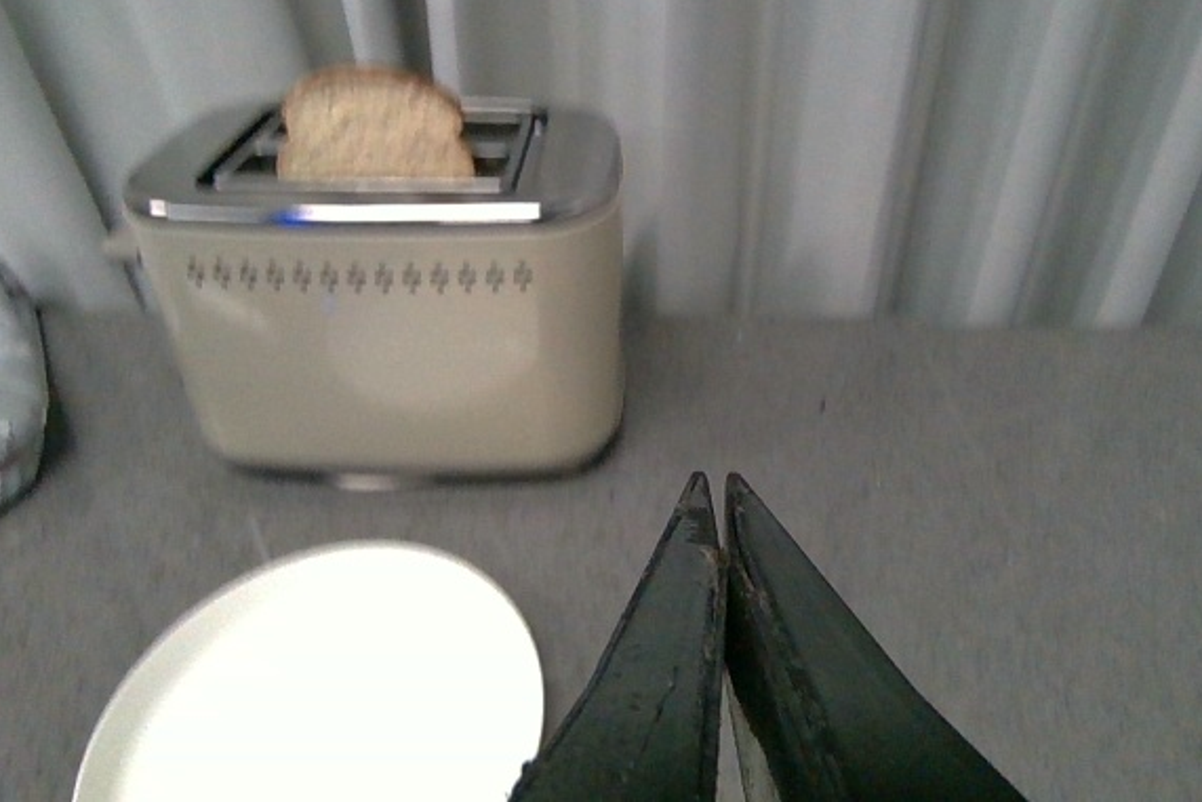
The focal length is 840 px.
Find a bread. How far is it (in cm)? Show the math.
Position in the image: (358, 118)
Edges: (285, 123), (462, 123)
Size in the image = 462 - 285 = 177 px
Real size: about 9.4 cm
Depth = focal length * real size / size in the image = 840 * 9.4 / 177 = 44.6 cm
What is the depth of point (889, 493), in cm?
49.3
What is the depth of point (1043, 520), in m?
0.473
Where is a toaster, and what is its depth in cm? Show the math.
Position in the image: (363, 329)
Edges: (155, 297), (620, 283)
Size in the image = sqrt((620 - 155)^2 + (297 - 283)^2) = 465 px
Real size: about 23.9 cm
Depth = focal length * real size / size in the image = 840 * 23.9 / 465 = 43.2 cm
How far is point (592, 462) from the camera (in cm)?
51.4
